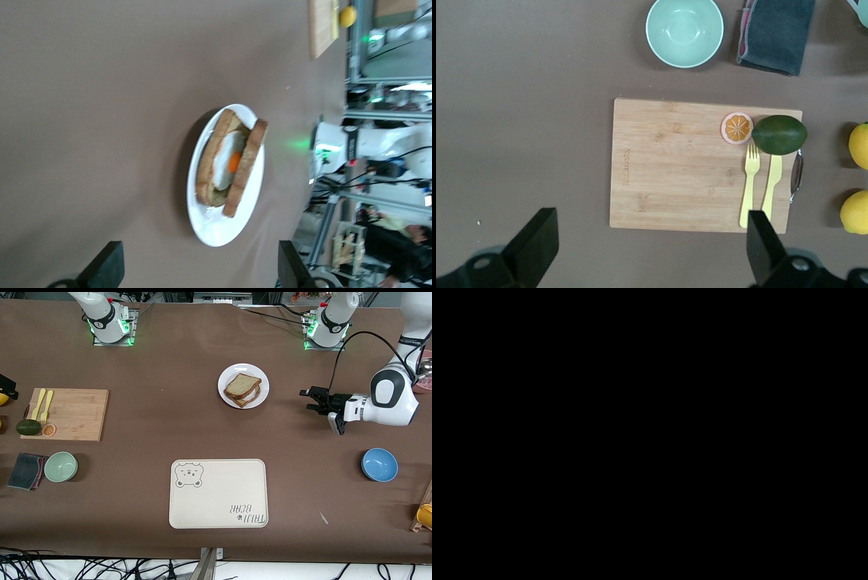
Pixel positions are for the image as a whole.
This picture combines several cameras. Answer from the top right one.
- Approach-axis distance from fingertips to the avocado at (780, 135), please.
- 34.1 centimetres
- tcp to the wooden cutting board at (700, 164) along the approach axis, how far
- 40.1 centimetres
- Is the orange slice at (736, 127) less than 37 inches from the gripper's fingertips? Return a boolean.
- true
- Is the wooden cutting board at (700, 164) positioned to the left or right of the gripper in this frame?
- right
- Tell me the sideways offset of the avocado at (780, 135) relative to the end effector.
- right by 17.8 centimetres
